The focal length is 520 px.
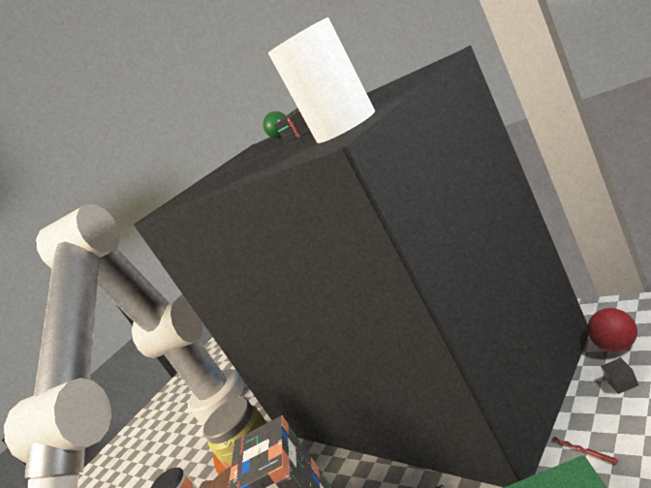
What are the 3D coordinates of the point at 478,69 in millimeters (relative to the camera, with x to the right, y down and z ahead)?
(177, -204, 606)

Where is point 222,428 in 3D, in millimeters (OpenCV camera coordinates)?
(-140, 250, 704)

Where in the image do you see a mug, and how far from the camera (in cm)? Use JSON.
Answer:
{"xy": [322, 81], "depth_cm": 49.6}

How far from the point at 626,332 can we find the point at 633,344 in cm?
4.3

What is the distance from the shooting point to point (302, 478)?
22.62 inches

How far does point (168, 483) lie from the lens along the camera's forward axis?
0.681 m

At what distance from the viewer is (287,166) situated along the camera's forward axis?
1.675 ft

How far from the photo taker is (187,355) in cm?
102.6

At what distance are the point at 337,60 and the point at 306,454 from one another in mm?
452

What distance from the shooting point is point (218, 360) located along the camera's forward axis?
50.50 inches

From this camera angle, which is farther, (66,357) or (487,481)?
(66,357)

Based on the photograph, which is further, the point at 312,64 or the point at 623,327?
the point at 623,327

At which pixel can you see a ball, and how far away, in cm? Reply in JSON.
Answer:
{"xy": [270, 123], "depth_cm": 75.5}

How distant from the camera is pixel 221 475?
2.208 feet

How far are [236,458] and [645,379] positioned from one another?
488mm

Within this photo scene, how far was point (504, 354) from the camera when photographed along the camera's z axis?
56.9 cm

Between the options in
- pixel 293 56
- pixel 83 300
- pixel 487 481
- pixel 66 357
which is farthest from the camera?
pixel 83 300

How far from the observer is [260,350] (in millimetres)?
752

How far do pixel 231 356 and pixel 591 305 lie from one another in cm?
55.6
